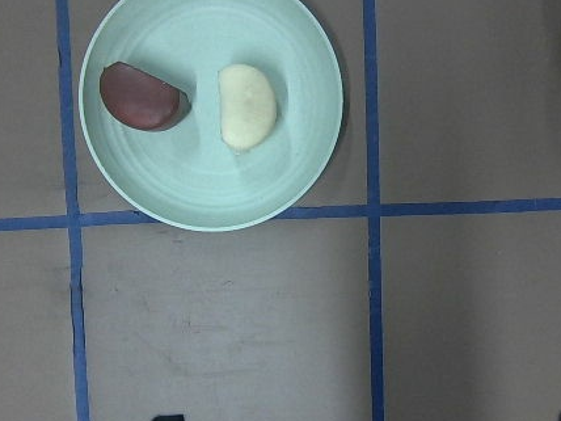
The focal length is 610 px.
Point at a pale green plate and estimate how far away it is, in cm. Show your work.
Pixel: (195, 20)
Edges: (79, 98), (341, 98)
Span in pixels = 341 − 79 = 262 px
True span ≈ 19.9 cm
Distance from the camera = focal length × true span / span in pixels = 610 × 19.9 / 262 = 46.3 cm
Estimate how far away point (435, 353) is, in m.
0.50
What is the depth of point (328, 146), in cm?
46.3
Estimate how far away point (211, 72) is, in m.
0.48
